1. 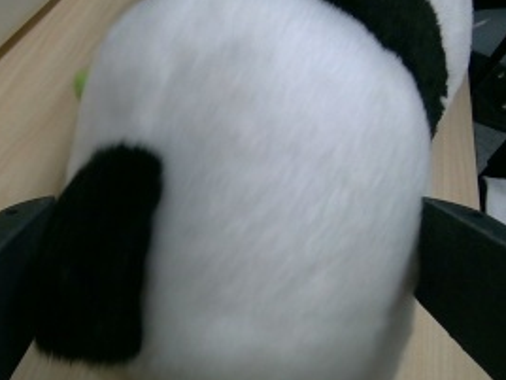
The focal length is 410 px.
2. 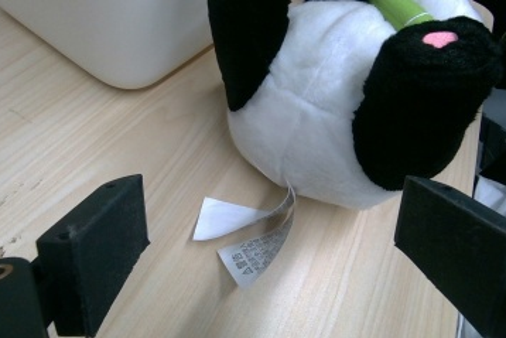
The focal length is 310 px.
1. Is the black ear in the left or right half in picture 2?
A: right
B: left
A: right
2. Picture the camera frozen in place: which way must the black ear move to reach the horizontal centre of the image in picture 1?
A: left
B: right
B: right
